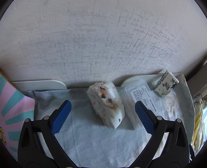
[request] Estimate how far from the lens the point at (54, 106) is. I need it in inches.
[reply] 5.9 inches.
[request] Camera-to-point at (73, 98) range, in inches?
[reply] 6.7 inches.
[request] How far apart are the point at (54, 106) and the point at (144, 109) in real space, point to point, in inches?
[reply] 6.8 inches.
